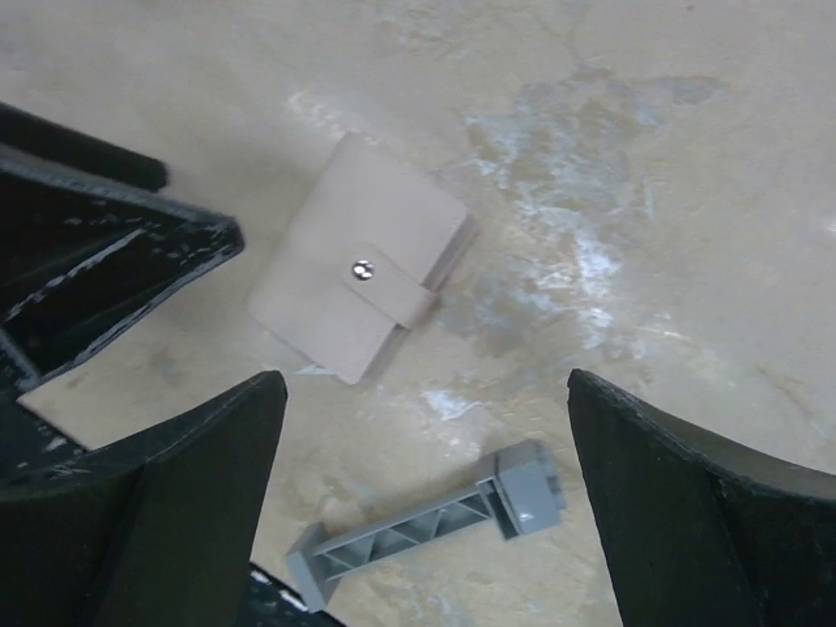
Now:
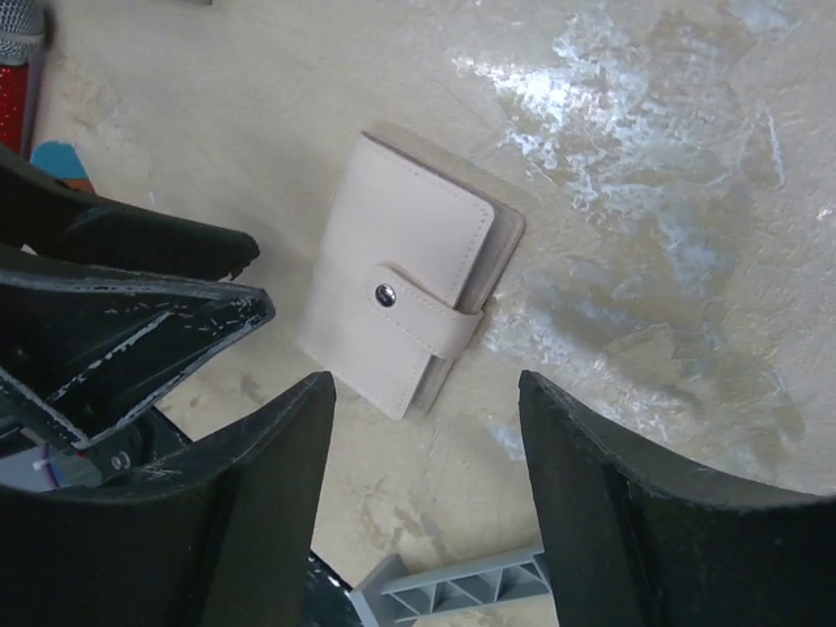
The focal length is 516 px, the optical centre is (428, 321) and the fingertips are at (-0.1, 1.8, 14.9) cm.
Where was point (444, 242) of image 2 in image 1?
[422, 230]
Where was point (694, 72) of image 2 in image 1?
[604, 140]
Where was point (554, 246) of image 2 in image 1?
[499, 246]
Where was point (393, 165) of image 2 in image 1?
[382, 162]
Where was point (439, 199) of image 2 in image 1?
[422, 195]
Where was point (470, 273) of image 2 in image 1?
[439, 258]
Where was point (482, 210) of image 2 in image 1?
[457, 209]
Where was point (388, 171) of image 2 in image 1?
[377, 167]
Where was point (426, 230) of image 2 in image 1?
[407, 219]
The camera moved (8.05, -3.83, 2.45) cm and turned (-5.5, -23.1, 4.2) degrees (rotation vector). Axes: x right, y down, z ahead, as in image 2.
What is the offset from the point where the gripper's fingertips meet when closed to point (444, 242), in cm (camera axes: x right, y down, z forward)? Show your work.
Same point in image 1: (422, 230)
Lens distortion: small
Corrected for the turn = (422, 230) rotated by (5.5, 23.1, -4.2) degrees = (634, 160)
Shift in x = 634 - 444 = 190 px
Pixels from centre = 634 - 428 = 206 px
Depth = (focal length × move right - pixels from centre × move ahead) / shift = (516 × 8.05 - 206 × 2.45) / 190 = (4153.8 - 504.7) / 190 = 3649.1 / 190 = 19.2 cm
Right of the camera = (x - centre x) × depth / focal length = (444 - 428) × 19.2 / 516 = 0.6 cm
Down from the camera = (y - centre y) × depth / focal length = (242 - 321) × 19.2 / 516 = -2.9 cm
Offset = (right, down, depth) - fingertips = (0.6, -2.9, 19.2) - (-0.1, 1.8, 14.9) = (0.7, -4.7, 4.3) cm
If I closed now, would that point be between the fingertips? no
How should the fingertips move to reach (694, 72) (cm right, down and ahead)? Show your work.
Same point in image 1: (604, 140)
Lens distortion: small
Corrected for the turn = (604, 140) rotated by (5.5, 23.1, -4.2) degrees = (886, -4)
Shift in x = 886 - 694 = 192 px
Pixels from centre = 886 - 428 = 458 px
Depth = (focal length × move right - pixels from centre × move ahead) / shift = (516 × 8.05 - 458 × 2.45) / 192 = (4153.8 - 1122.1) / 192 = 3031.7 / 192 = 15.8 cm
Right of the camera ≈ 8.3 cm
Down from the camera ≈ -7.7 cm
Offset = (right, down, depth) - fingertips = (8.3, -7.7, 15.8) - (-0.1, 1.8, 14.9) = (8.4, -9.5, 0.9) cm
If I closed now, would that point be between the fingertips? no
